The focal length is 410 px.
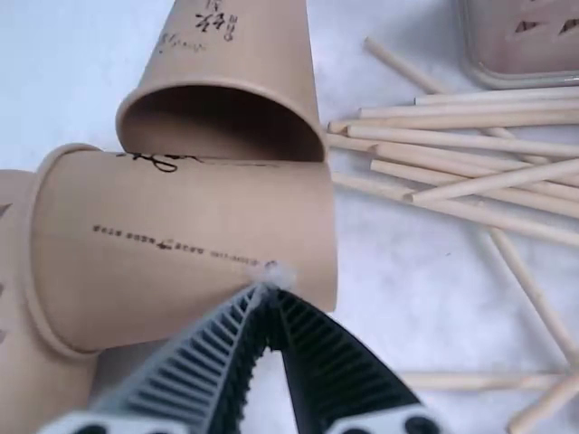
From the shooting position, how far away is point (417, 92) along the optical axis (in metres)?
0.189

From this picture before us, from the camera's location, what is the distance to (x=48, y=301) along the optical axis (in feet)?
0.370

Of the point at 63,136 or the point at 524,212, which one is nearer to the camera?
the point at 524,212

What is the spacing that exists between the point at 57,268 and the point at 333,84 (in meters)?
0.143

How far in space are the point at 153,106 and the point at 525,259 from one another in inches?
6.03

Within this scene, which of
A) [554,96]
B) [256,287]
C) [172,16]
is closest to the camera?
[256,287]

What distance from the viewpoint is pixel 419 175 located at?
6.72 inches

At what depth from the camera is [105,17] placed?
0.234 meters

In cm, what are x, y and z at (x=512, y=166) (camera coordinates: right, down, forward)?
(9.2, -2.1, 16.9)

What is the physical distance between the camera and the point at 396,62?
0.194m

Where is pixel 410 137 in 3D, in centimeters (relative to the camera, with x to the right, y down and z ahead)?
(5.2, -3.5, 17.7)

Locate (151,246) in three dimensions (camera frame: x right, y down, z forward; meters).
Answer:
(-0.037, 0.008, 0.110)

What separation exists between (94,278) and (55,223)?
0.059ft

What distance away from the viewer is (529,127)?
174 mm

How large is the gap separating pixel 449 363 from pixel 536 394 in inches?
1.19

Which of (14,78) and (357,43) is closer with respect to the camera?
(357,43)

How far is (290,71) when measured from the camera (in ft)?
0.450

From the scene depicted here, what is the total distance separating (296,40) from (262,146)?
0.153 feet

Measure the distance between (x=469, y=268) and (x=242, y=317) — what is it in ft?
0.327

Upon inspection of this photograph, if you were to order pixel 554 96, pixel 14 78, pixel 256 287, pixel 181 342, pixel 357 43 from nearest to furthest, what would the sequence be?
pixel 181 342 → pixel 256 287 → pixel 554 96 → pixel 357 43 → pixel 14 78

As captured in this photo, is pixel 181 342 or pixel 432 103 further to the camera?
pixel 432 103

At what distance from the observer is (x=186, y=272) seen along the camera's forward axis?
113mm

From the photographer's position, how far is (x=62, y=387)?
126 millimetres
